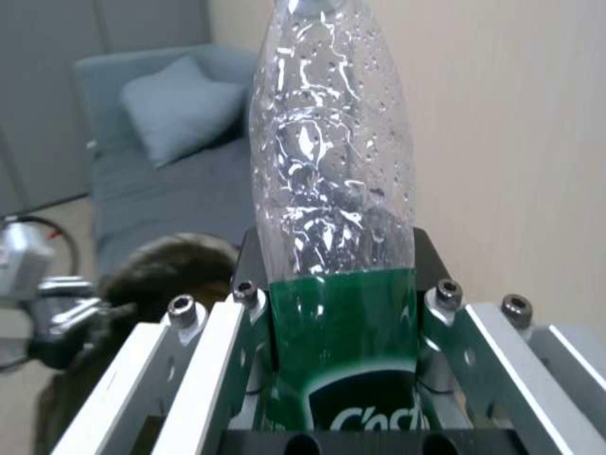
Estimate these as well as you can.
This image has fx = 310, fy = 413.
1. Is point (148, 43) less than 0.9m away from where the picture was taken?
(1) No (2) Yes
1
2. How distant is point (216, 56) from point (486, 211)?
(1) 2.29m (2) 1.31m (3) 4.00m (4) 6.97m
2
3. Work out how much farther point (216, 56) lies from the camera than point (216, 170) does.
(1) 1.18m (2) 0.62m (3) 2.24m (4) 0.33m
4
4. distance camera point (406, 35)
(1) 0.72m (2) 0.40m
1
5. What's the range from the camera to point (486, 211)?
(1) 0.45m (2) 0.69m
2
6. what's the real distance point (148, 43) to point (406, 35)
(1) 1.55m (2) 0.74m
1
